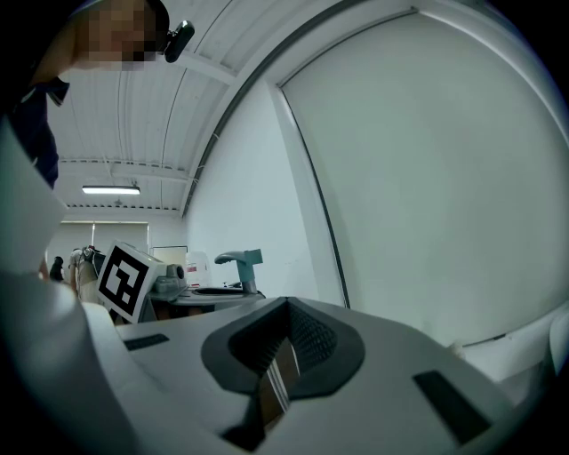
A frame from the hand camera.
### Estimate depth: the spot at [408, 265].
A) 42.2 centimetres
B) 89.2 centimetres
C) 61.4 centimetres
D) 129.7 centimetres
A)

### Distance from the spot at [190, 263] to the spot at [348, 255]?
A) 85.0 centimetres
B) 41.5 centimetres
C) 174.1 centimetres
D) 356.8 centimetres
C)

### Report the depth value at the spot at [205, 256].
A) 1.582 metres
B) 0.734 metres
A)

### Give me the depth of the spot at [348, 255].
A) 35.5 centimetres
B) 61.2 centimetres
B)

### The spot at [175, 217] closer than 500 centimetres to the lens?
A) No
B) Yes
B)

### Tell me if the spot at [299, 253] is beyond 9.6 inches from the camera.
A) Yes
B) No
A)

